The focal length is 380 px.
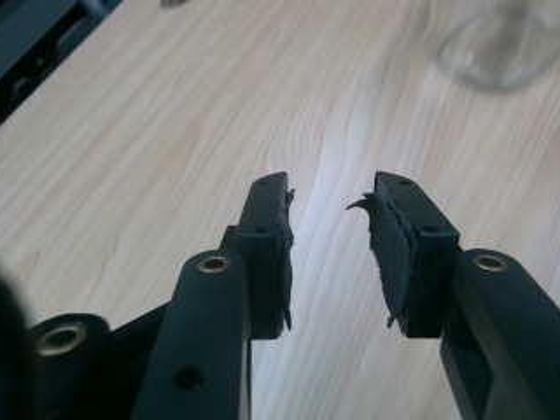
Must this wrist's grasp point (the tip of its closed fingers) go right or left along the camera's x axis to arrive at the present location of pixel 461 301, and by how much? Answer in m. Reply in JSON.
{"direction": "right", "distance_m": 0.018}

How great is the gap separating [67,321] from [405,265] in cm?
6.6

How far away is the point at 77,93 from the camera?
1.291 feet

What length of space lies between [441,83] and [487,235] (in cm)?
11.3

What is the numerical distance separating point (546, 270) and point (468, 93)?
0.12m

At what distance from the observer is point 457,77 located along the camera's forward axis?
24.3 cm

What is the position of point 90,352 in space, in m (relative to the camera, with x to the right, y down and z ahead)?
(-0.030, 0.022, 0.062)

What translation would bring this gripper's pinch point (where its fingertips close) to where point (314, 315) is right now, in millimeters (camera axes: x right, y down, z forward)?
(1, 54, 88)

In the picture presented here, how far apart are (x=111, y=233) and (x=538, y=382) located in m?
0.28

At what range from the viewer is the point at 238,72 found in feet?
1.06

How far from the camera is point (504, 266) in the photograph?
72 millimetres

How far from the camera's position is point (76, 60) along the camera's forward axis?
17.00 inches

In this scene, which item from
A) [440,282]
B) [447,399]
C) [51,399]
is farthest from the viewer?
[447,399]

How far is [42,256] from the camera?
29.2 centimetres

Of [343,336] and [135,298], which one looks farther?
[135,298]

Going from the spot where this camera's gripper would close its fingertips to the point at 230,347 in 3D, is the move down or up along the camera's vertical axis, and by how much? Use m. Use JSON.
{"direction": "down", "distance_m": 0.018}

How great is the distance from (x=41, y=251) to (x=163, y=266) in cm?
11.4

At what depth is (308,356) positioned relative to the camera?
190mm

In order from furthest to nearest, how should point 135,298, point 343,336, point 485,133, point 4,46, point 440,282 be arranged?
1. point 4,46
2. point 135,298
3. point 485,133
4. point 343,336
5. point 440,282

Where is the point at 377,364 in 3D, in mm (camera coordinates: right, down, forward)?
(46, 73, 176)

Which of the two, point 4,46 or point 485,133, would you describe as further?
point 4,46

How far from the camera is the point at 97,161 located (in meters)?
0.33

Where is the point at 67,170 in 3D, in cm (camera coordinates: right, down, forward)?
(-18.0, -3.4, 33.4)

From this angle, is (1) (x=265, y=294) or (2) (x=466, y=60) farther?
(2) (x=466, y=60)

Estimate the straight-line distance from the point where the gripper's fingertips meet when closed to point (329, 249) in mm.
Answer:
106

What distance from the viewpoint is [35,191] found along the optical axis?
1.096 feet

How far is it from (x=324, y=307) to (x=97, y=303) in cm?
15.1
